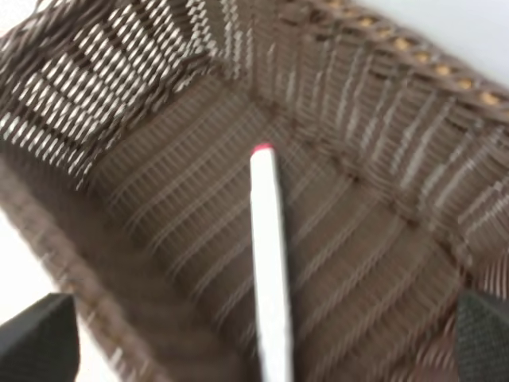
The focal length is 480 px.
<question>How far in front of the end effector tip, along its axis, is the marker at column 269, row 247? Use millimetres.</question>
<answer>144 millimetres</answer>
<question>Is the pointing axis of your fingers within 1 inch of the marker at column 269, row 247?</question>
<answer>no</answer>
